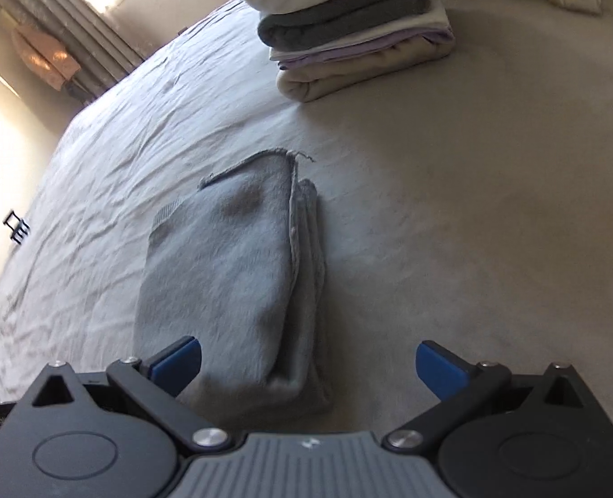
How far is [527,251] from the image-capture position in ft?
0.514

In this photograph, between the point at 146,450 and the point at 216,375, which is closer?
the point at 146,450

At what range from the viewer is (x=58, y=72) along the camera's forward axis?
5.248 ft

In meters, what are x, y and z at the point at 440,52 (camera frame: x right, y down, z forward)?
(0.125, -0.187, 0.256)

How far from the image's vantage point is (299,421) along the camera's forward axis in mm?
158

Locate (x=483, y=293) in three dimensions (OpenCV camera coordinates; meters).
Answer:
(0.094, 0.023, 0.159)

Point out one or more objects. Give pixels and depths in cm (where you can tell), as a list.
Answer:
- pale grey wrinkled sheet (134, 142): 57.6 cm
- grey pleated curtain (58, 22)

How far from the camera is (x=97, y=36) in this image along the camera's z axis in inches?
64.28

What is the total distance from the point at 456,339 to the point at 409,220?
83 mm

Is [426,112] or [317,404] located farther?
[426,112]

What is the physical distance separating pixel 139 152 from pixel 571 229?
61.2 cm

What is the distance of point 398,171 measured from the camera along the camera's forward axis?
0.752ft

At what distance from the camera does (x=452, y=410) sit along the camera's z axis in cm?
6.3

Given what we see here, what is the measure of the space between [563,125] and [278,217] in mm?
214

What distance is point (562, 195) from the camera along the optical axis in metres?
0.157

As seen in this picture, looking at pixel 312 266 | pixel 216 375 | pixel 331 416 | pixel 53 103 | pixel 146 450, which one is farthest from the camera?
pixel 53 103

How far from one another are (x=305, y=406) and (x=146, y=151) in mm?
518

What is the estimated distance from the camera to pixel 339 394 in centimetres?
16.9
